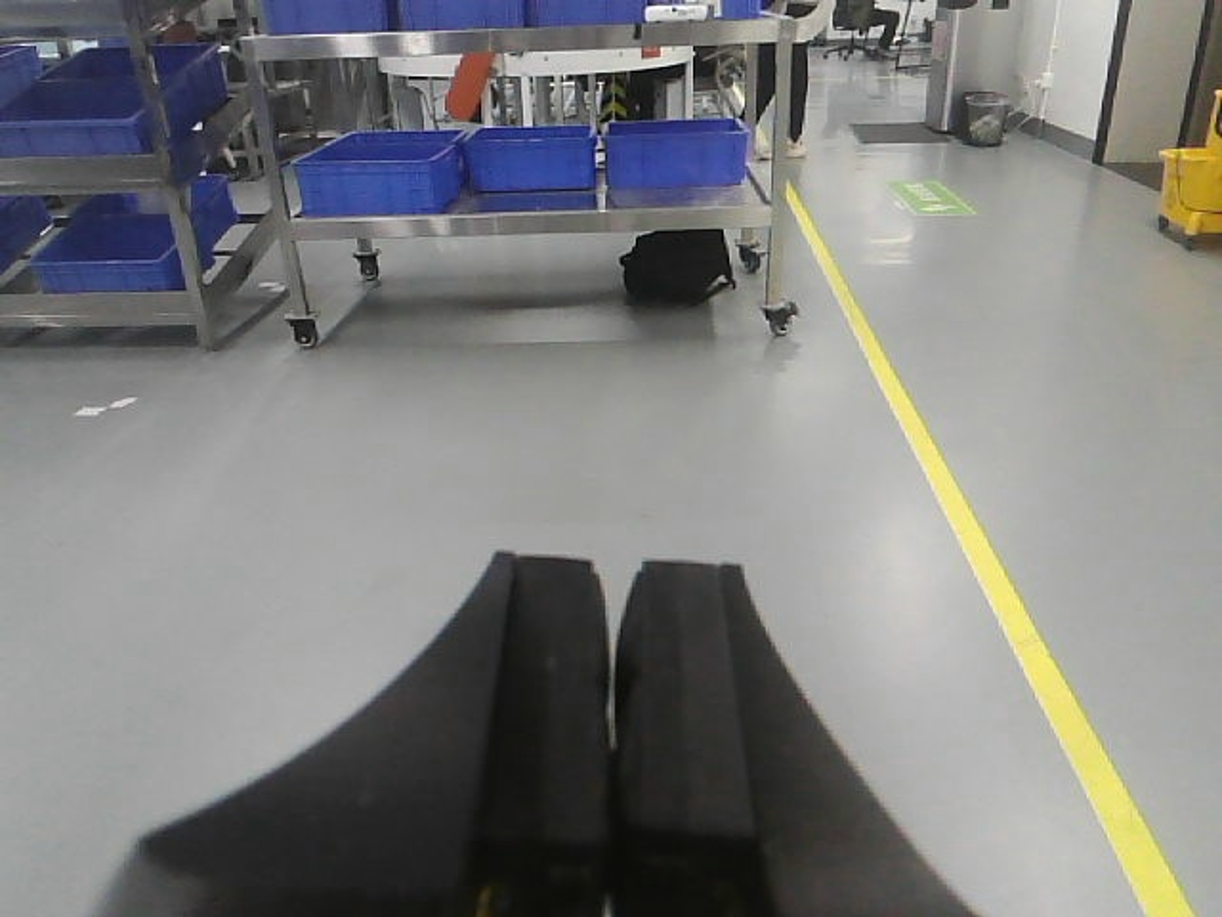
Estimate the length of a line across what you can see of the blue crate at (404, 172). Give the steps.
Actual size ≈ 49.9 cm
Endpoints: (297, 175), (463, 171)
Size in pixels = √((463 - 297)² + (175 - 171)²) = 166 px
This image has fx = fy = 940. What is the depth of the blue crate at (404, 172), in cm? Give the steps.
Distance from the camera = focal length × actual size / size in pixels = 940 × 49.9 / 166 = 282.6 cm
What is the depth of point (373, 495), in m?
2.003
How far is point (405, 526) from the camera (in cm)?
188.4
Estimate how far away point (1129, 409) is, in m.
2.275
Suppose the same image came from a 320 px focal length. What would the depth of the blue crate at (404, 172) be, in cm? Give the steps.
Distance from the camera = focal length × actual size / size in pixels = 320 × 49.9 / 166 = 96.2 cm
